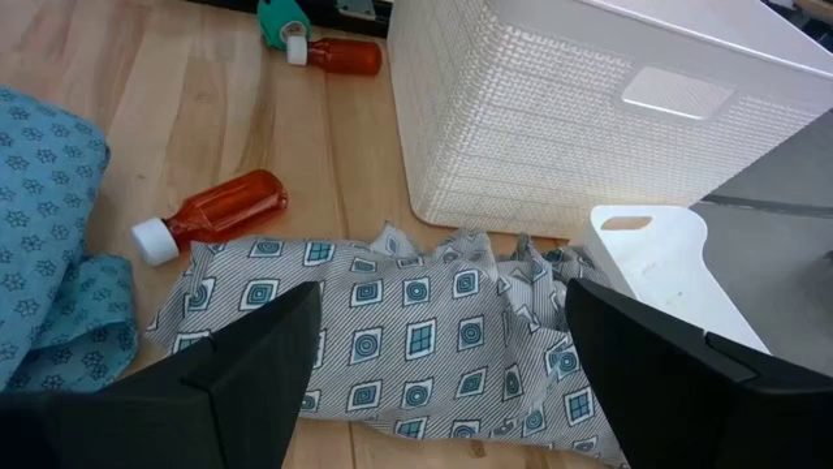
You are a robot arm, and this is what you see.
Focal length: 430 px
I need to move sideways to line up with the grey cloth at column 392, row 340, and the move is 2 centimeters left.
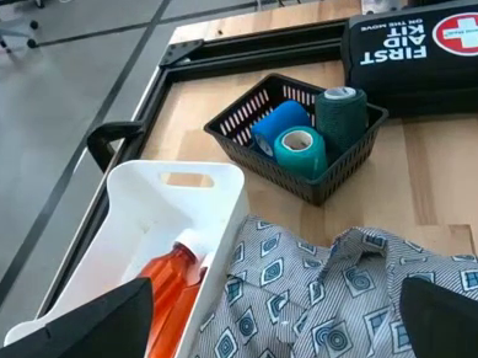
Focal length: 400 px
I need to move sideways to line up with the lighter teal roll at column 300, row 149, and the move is 4 centimeters right.
